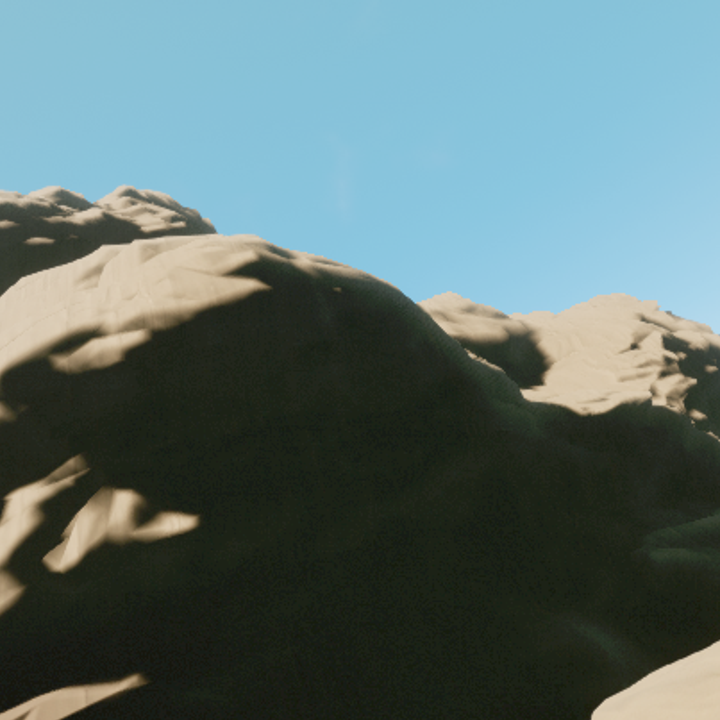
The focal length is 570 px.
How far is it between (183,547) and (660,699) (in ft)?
61.8

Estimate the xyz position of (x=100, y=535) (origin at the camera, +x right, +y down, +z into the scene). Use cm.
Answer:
(-1044, 713, 2250)

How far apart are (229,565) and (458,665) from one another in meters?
11.2

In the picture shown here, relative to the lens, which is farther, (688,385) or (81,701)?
(688,385)

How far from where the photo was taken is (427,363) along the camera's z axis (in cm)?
3820

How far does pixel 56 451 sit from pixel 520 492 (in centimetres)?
2672

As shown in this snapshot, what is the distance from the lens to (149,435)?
25.6 m

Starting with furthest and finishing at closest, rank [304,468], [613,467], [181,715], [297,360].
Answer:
[613,467]
[297,360]
[304,468]
[181,715]

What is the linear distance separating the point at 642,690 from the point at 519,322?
6872 centimetres

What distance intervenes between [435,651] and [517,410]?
18.9 meters

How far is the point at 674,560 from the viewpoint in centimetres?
3008

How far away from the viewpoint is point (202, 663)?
2134cm

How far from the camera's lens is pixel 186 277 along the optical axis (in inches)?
1219

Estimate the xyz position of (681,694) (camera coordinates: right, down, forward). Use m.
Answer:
(5.31, 5.51, 8.78)

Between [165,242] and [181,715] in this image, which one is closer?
[181,715]

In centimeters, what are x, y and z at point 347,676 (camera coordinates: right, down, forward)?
(-52, 1350, 2293)

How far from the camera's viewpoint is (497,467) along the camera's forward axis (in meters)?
36.8

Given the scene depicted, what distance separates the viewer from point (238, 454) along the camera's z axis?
26.8m

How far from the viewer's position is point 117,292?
101ft

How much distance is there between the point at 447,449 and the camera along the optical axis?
109 feet

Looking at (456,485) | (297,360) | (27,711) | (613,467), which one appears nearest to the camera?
(27,711)

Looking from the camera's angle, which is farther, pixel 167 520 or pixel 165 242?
pixel 165 242

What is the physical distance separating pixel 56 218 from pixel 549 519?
156ft
